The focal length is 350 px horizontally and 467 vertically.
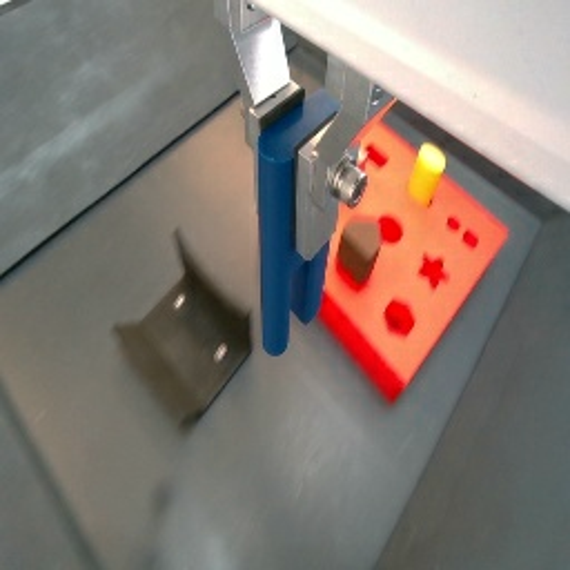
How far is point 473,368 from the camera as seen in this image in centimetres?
42.3

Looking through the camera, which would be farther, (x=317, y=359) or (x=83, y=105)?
(x=83, y=105)

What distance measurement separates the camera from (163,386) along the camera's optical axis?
0.370 m

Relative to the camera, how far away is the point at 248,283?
46.1cm

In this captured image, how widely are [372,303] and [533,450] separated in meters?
0.179

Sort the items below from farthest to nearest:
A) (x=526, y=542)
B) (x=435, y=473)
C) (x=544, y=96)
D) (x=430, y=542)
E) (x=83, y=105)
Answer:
(x=83, y=105) → (x=435, y=473) → (x=430, y=542) → (x=526, y=542) → (x=544, y=96)

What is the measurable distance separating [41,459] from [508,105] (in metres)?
0.452

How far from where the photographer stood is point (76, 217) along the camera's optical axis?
49.6 centimetres

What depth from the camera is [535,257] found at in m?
0.481

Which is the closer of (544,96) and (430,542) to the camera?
(544,96)

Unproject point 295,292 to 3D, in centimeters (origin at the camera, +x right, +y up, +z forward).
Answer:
(0.9, -0.3, 19.5)

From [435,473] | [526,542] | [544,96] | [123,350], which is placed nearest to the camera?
[544,96]

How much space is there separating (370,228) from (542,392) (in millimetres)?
211

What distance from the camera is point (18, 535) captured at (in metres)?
0.306

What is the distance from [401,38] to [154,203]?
0.492m

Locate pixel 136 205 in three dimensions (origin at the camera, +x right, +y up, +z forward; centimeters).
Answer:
(-20.8, 8.7, 50.9)

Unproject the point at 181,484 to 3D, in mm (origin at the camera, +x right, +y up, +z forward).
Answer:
(-101, -156, 361)

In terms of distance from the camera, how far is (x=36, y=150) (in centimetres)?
46.4

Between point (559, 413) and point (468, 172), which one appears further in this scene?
point (468, 172)

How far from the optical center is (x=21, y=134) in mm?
456

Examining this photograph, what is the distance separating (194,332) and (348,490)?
22.0cm

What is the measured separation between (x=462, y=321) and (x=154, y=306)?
0.394 metres

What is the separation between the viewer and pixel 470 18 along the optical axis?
0.061 meters
